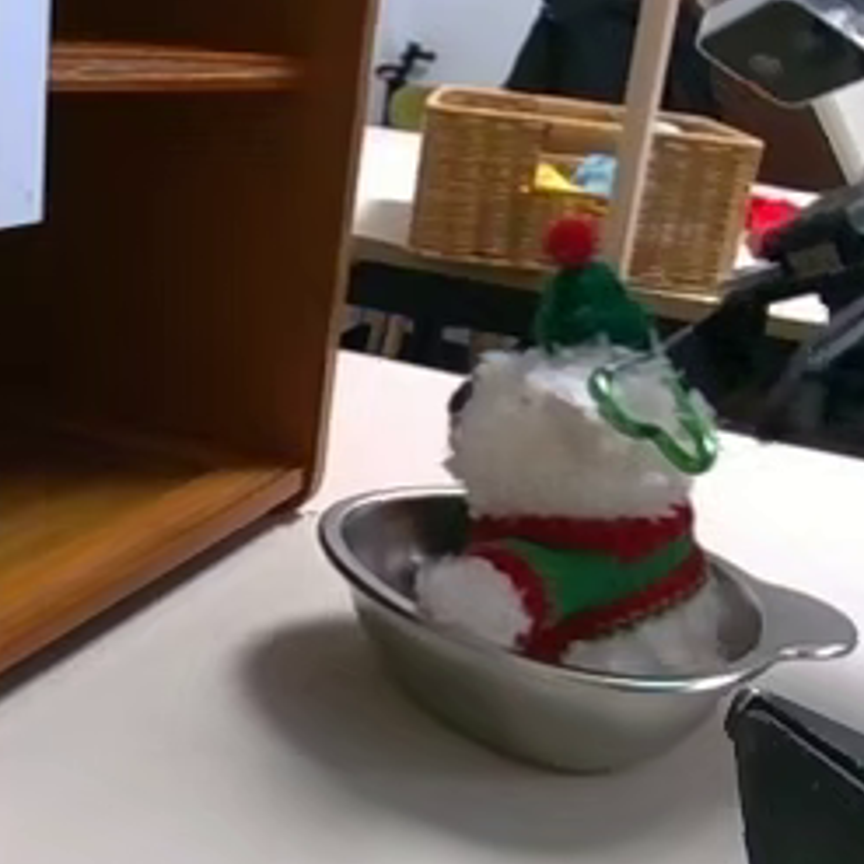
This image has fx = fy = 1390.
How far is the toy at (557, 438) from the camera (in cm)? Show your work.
Actual size: about 6.8 cm
Opposite edges: (457, 416), (703, 470)
Apparent size = sqrt((703 - 457)^2 + (470 - 416)^2) = 252 px
Distance = focal length * actual size / apparent size = 1390 * 6.8 / 252 = 37.5 cm
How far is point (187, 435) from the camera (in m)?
0.54
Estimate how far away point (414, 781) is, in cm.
36.9
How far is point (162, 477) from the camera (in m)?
0.50
